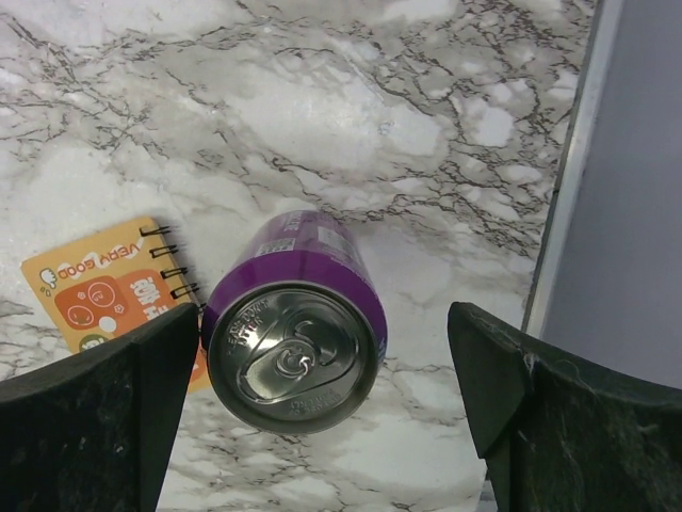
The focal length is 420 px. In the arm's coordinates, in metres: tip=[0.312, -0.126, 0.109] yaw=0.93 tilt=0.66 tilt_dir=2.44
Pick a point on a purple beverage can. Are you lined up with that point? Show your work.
Purple beverage can: at (294, 320)
Where the gripper would land if lowered vertically: (323, 309)
Offset right in the image ≈ -0.010 m
Offset up in the image ≈ 0.003 m
Image right, in the arm's axes = (cos(yaw), sin(yaw)) = (cos(0.93), sin(0.93)) = (0.598, 0.802)
Image up, in the arm's axes = (-sin(yaw), cos(yaw)) = (-0.802, 0.598)
Move = offset right × image right + offset up × image up = -0.010 × (0.598, 0.802) + 0.003 × (-0.802, 0.598) = (-0.008, -0.006) m
New position = tip + move = (0.312, -0.126) + (-0.008, -0.006) = (0.304, -0.132) m
Length of the move = √((-0.008)² + (-0.006)²) = 0.010 m
Lined up (within 0.02 m)? 0.010 < 0.02, so yes
